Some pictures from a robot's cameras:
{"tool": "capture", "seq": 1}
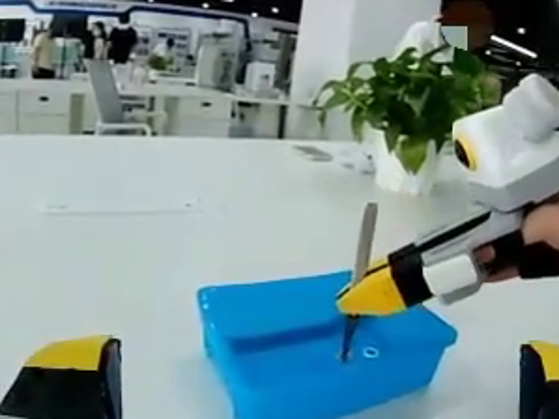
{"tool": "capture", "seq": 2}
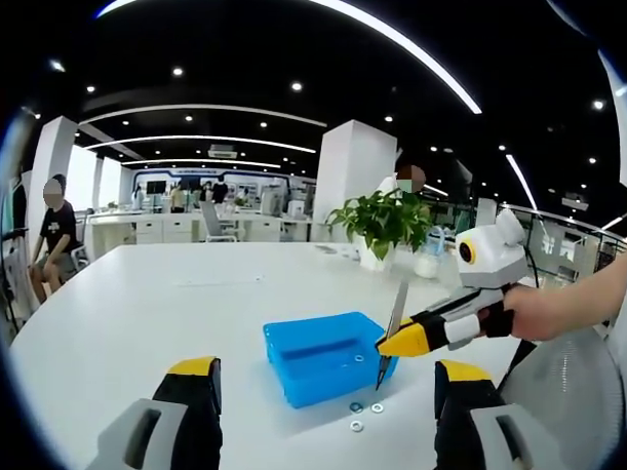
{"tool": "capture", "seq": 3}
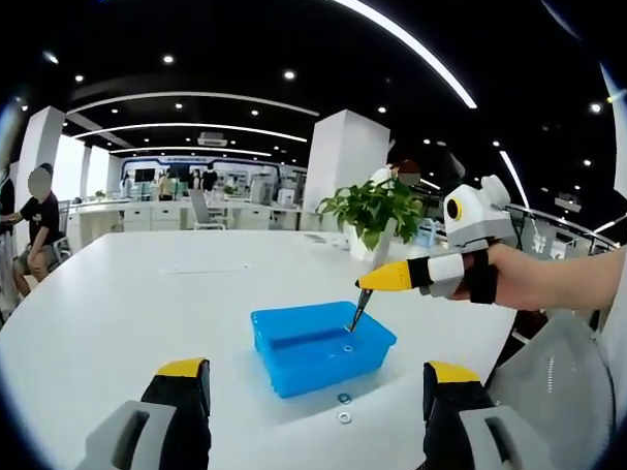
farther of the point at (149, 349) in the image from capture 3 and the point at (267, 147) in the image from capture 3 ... the point at (267, 147) in the image from capture 3
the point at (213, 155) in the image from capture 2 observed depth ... 466cm
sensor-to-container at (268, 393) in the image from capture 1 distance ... 21cm
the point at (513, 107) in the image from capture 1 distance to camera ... 20cm
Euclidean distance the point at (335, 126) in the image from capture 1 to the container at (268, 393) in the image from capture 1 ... 278cm
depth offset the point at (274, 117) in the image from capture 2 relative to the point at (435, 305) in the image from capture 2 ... 341cm
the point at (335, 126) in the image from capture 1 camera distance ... 286cm
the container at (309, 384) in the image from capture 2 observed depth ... 18cm
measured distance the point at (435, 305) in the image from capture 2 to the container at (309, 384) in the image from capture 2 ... 16cm
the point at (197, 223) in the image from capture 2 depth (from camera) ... 243cm
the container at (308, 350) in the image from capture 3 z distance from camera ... 28cm
